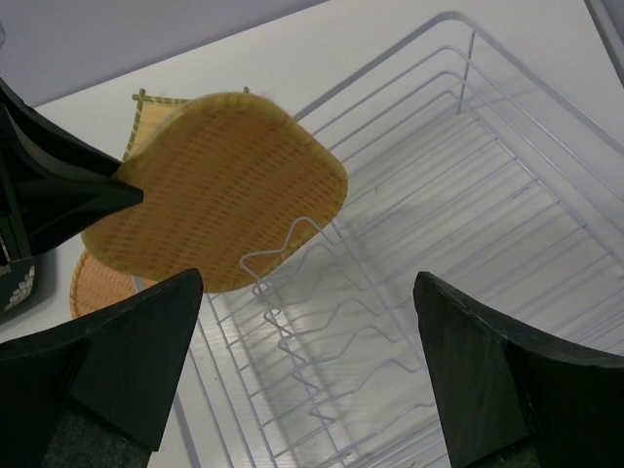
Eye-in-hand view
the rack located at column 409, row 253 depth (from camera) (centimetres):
40.3
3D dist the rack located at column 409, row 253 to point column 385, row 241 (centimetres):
3.0
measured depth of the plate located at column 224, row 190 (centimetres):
30.8
